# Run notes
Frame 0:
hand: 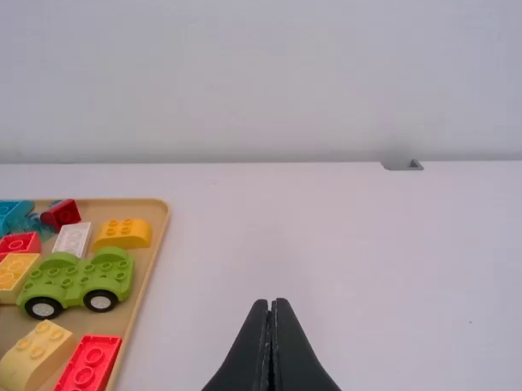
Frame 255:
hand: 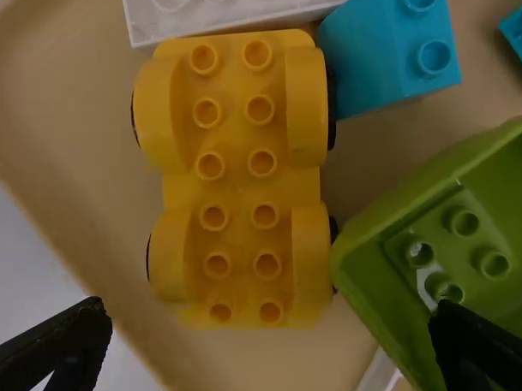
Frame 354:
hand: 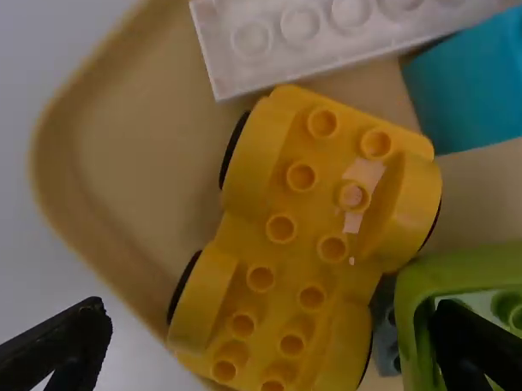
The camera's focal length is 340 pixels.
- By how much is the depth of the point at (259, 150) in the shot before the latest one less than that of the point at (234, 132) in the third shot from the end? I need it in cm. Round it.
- 46 centimeters
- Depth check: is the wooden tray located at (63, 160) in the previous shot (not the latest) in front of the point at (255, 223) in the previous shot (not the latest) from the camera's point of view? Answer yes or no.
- no
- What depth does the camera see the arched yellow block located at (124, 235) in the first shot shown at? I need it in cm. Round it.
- 38 centimeters
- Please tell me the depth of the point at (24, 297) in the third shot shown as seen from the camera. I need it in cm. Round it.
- 13 centimeters
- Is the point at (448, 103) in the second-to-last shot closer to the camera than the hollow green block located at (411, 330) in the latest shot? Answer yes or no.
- no
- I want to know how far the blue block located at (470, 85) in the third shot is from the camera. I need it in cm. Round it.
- 9 centimeters
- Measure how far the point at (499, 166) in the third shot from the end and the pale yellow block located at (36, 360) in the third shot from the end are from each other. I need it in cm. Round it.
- 67 centimeters
